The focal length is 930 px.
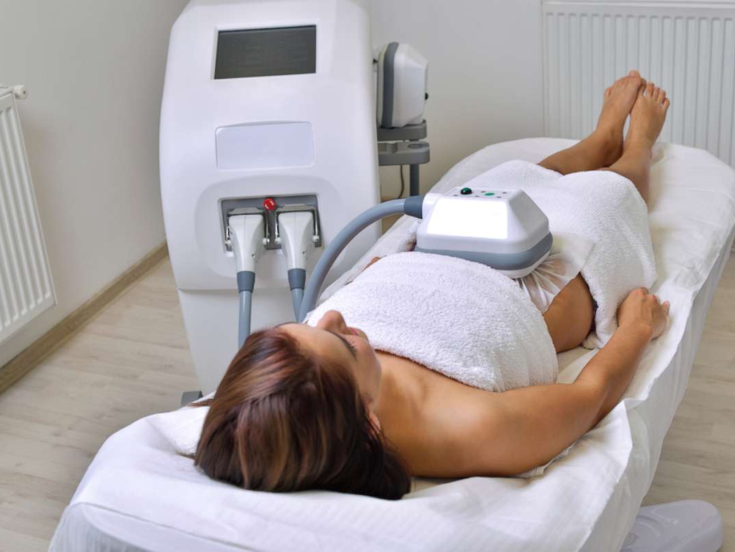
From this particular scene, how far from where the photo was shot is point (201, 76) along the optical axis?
5.89 ft

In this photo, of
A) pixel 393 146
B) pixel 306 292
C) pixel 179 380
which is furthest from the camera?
pixel 179 380

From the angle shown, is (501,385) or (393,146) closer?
(501,385)

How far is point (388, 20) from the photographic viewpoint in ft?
9.88

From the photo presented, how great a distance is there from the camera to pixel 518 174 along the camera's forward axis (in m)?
1.77

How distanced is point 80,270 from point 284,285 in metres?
1.02

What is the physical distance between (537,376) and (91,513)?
2.21ft

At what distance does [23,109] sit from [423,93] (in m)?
1.08

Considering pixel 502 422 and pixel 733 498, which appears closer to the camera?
pixel 502 422

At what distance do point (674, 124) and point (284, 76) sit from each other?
1.43 metres

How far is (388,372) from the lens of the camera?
118 centimetres

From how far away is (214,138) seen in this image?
175cm

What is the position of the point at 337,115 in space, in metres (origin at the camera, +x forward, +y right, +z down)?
(1.74, -0.06, -0.30)

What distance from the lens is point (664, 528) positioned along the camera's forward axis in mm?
1696

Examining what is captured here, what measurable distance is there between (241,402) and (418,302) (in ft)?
1.40

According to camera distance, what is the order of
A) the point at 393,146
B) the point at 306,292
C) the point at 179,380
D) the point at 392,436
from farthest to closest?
the point at 179,380, the point at 393,146, the point at 306,292, the point at 392,436

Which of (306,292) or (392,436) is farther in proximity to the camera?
(306,292)

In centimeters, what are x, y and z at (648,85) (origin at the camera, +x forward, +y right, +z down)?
(214, 64, -44)

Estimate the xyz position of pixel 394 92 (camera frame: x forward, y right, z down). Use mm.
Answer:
(1934, 56, -380)

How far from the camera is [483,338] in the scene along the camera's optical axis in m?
1.26

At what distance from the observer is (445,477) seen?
1156mm

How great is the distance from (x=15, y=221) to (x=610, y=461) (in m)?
1.64

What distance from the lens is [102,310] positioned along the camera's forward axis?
2735mm
